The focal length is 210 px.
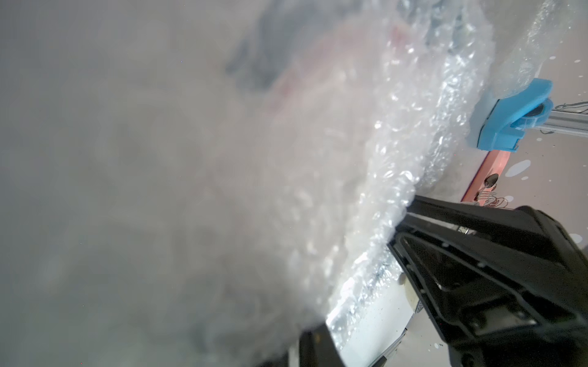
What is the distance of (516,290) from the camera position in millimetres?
95

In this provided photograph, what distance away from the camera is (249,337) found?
0.079 meters

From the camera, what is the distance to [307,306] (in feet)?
0.299

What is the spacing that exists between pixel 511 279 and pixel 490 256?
12mm

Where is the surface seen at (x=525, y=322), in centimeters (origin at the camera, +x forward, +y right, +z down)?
(9.8, 11.1, 6.3)

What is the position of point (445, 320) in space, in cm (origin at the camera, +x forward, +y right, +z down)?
(11.6, 8.7, 7.4)

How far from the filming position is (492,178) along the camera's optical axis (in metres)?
0.512

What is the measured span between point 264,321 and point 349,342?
0.257m

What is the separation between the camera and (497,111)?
290mm

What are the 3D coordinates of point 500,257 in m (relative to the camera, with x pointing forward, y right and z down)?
(0.100, 0.101, 0.035)

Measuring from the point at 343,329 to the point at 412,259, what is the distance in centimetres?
6.3

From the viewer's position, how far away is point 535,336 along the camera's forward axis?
0.101 metres

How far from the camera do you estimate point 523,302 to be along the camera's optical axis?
0.094 meters

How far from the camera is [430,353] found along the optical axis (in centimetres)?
63.6

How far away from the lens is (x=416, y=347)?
26.01 inches

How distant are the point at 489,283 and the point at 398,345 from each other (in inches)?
30.26
